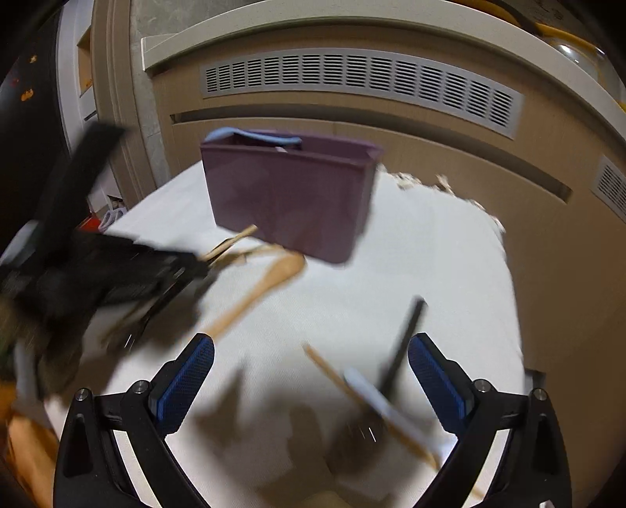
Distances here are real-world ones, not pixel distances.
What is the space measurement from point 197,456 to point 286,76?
49.0cm

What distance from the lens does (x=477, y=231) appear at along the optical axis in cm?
28.5

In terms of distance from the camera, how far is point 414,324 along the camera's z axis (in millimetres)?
190

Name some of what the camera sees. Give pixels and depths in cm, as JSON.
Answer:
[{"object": "white spoon", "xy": [372, 391], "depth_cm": 15.0}]

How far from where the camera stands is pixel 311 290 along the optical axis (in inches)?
8.53

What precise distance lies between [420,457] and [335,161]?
22.3 cm

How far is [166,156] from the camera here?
0.55 m

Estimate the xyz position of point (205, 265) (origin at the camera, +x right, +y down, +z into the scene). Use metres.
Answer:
(-0.096, 0.001, 0.203)

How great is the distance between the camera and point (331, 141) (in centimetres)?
23.0

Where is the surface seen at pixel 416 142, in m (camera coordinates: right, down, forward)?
(0.161, -0.189, 0.311)

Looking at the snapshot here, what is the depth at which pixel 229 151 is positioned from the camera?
202 millimetres

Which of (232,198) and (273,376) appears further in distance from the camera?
(232,198)

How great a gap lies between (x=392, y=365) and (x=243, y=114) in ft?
1.60

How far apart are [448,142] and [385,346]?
1.042 feet

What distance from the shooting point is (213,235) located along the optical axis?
271 millimetres

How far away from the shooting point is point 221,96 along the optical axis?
1.232ft

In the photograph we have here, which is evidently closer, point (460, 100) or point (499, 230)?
point (460, 100)
